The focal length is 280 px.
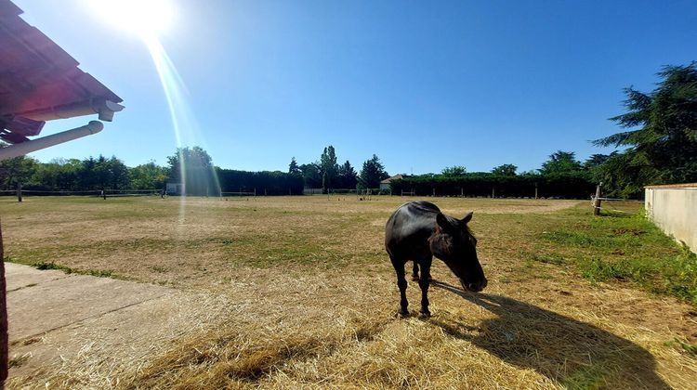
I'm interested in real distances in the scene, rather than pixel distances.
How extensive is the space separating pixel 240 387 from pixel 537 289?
4.73 m

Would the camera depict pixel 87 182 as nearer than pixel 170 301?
No

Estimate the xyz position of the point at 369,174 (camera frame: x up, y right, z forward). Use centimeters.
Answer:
(568, 568, 7669)

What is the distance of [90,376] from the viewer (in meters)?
2.40

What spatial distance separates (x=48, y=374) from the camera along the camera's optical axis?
2.42m

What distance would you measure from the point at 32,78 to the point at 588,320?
6.41 meters

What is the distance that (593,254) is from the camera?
23.1 ft

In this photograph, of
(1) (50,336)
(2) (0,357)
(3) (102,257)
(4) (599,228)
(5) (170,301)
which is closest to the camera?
(2) (0,357)

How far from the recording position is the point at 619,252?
23.6 ft

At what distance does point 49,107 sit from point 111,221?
569 inches

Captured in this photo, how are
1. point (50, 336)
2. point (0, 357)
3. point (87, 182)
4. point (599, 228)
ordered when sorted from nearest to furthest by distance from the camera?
point (0, 357) < point (50, 336) < point (599, 228) < point (87, 182)

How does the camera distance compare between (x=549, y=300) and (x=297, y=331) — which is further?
(x=549, y=300)

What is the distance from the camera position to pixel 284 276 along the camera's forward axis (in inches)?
215

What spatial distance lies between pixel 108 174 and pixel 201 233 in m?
63.3

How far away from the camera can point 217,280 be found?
16.9ft

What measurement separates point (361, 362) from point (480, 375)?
1.04 metres

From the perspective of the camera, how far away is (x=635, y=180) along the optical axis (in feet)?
78.8

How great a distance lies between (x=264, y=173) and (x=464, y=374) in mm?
60772

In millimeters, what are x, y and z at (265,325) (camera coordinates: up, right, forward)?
(-1544, -984, 3340)

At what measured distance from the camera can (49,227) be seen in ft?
39.5

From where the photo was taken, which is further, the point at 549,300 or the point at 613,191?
the point at 613,191

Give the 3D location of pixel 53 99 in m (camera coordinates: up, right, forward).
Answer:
(0.96, -2.97, 2.84)

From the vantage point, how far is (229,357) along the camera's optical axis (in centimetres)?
270
